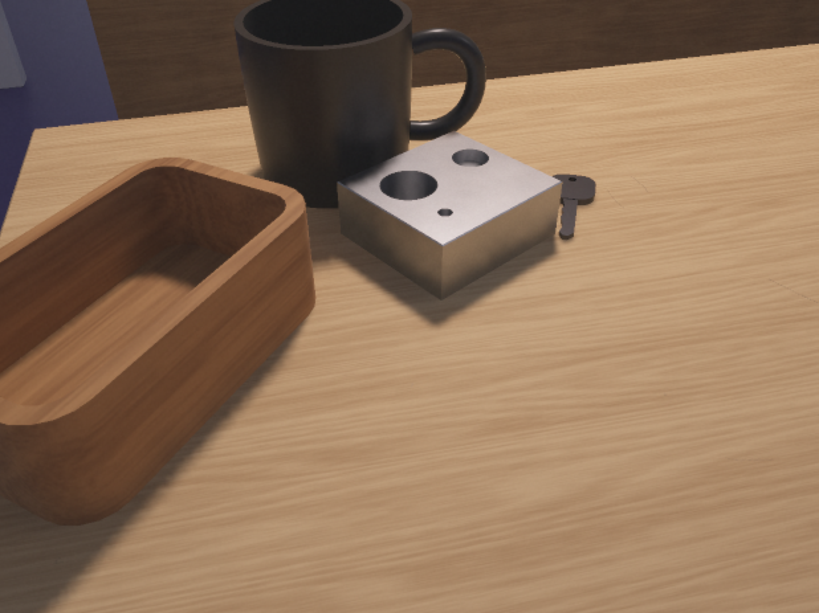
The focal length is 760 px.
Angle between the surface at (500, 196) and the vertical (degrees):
90 deg
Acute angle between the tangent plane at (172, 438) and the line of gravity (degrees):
0 deg
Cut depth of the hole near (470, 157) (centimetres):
0.6 cm
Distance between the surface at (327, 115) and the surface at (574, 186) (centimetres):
12.5 cm
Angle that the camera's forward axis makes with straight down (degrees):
51 deg
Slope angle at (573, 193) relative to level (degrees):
2 deg
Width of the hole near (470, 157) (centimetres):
1.7 cm
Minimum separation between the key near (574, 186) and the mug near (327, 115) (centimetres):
4.9 cm
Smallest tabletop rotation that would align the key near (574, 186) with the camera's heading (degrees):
13 deg
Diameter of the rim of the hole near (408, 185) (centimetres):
2.5 cm
